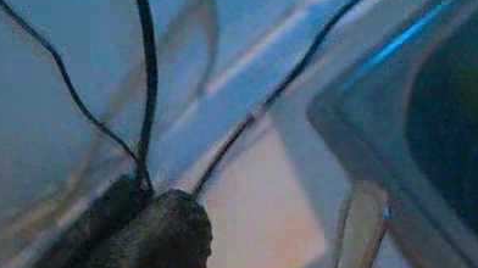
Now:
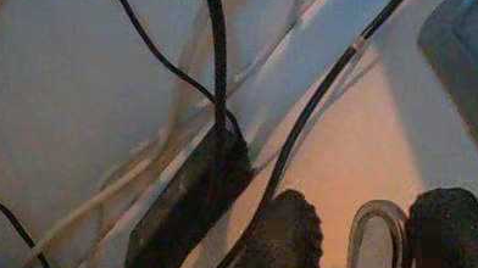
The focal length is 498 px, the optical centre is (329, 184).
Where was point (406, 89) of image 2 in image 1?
[299, 150]
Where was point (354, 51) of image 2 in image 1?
[252, 119]
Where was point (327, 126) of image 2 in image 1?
[230, 178]
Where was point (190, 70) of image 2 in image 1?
[107, 123]
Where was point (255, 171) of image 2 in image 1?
hidden
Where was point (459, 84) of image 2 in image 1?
[340, 148]
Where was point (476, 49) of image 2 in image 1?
[351, 124]
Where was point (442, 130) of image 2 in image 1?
[328, 181]
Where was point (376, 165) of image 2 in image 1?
[277, 207]
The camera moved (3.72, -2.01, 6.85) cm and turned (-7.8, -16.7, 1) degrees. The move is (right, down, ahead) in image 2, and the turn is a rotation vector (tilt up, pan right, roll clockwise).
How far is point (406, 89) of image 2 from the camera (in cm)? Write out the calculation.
Same point in image 1: (299, 150)
Lens distortion: small
Without the rotation = (299, 150) rotated by (7.8, 16.7, -1) degrees = (446, 78)
Parallax in x = 446 - 406 = 40 px
Pixels from centre = 446 - 329 = 117 px
Depth = (focal length · move right - pixels from centre · move ahead) / parallax = (498 · 3.72 - 117 · 6.85) / 40 = (1852.56 - 801.45) / 40 = 1051.11 / 40 = 26.3 cm
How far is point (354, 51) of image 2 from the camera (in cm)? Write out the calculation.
Same point in image 1: (252, 119)
Lens distortion: small
Without the rotation = (252, 119) rotated by (7.8, 16.7, -1) degrees = (397, 48)
Parallax in x = 397 - 354 = 43 px
Pixels from centre = 397 - 329 = 68 px
Depth = (focal length · move right - pixels from centre · move ahead) / parallax = (498 · 3.72 - 68 · 6.85) / 43 = (1852.56 - 465.8) / 43 = 1386.76 / 43 = 32.3 cm
